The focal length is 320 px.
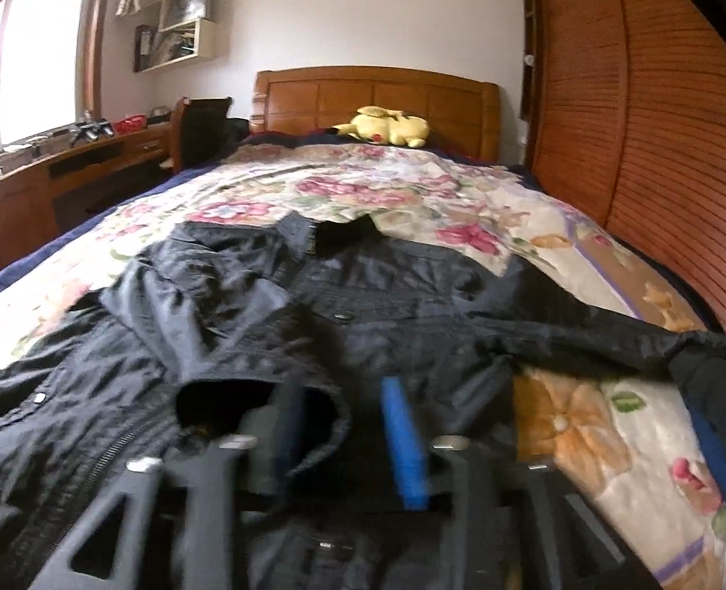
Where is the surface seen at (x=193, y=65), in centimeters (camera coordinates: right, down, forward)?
(-105.3, -150.6, 152.9)

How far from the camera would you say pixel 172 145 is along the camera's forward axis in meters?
1.081

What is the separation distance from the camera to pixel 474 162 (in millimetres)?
1496

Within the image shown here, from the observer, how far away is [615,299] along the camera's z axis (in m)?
0.456

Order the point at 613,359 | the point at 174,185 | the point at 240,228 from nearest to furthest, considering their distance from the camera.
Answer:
the point at 613,359 < the point at 240,228 < the point at 174,185

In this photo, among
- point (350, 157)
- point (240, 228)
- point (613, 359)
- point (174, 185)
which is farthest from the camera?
point (350, 157)

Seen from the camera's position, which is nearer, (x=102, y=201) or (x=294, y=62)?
(x=102, y=201)

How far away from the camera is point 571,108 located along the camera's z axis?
3.187 ft

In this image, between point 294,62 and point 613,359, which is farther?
point 294,62

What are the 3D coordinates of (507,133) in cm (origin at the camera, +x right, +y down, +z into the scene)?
(86.4, -95.2, 164.0)

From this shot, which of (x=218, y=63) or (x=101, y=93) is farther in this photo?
(x=218, y=63)

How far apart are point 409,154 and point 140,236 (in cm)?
121.3

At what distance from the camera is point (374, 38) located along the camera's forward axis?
1442mm

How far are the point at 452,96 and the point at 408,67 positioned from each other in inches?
11.62

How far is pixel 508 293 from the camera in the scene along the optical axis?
1.049 ft

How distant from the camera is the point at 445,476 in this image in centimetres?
6.8

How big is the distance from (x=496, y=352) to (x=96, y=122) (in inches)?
75.33

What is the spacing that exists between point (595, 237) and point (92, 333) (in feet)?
3.158

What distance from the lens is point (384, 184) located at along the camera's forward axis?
108.3 cm

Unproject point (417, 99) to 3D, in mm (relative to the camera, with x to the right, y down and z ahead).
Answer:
(315, -1077, 1571)

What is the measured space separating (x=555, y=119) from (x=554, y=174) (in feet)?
0.871

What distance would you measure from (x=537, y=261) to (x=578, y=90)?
93.4 cm

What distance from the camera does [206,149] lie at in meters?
1.290
